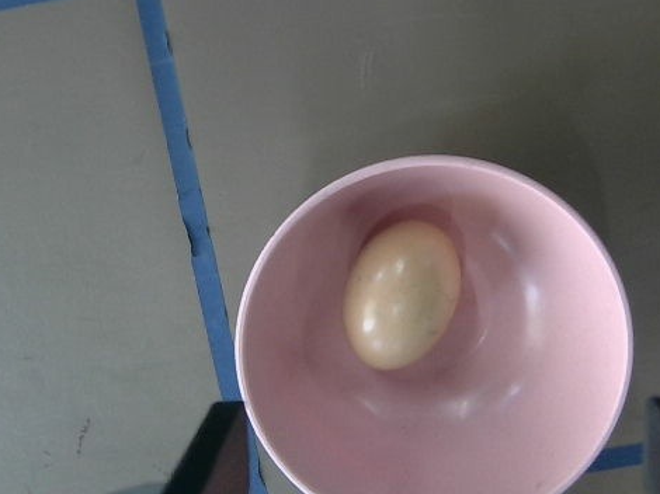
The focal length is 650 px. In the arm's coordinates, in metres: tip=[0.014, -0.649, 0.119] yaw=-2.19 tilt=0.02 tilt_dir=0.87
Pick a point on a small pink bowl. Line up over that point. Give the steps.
Small pink bowl: pixel (486, 428)
Spot straight below the gripper: (429, 312)
Offset right in the picture ≈ 0.022 m
Offset up in the picture ≈ -0.050 m
Picture right, in the arm's axes = (cos(yaw), sin(yaw)) = (cos(-2.19), sin(-2.19)) = (-0.580, -0.814)
Picture up, in the arm's axes = (-sin(yaw), cos(yaw)) = (0.814, -0.580)
Move = offset right × picture right + offset up × picture up = 0.022 × (-0.580, -0.814) + (-0.050) × (0.814, -0.580) = (-0.053, 0.011) m
New position = tip + move = (0.014, -0.649) + (-0.053, 0.011) = (-0.039, -0.638) m
Length of the move = √((-0.053)² + 0.011²) = 0.054 m
Lined up already (within 0.02 m)? 0.054 ≥ 0.02, so no
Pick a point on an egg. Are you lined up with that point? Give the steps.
Egg: pixel (402, 298)
Spot straight below the gripper: (429, 312)
Offset right in the picture ≈ -0.010 m
Offset up in the picture ≈ 0.006 m
Picture right, in the arm's axes = (cos(yaw), sin(yaw)) = (cos(-2.19), sin(-2.19)) = (-0.580, -0.814)
Picture up, in the arm's axes = (-sin(yaw), cos(yaw)) = (0.814, -0.580)
Move = offset right × picture right + offset up × picture up = -0.010 × (-0.580, -0.814) + 0.006 × (0.814, -0.580) = (0.011, 0.005) m
New position = tip + move = (0.014, -0.649) + (0.011, 0.005) = (0.025, -0.644) m
Length of the move = √(0.011² + 0.005²) = 0.012 m
Lined up (within 0.02 m)? 0.012 < 0.02, so yes
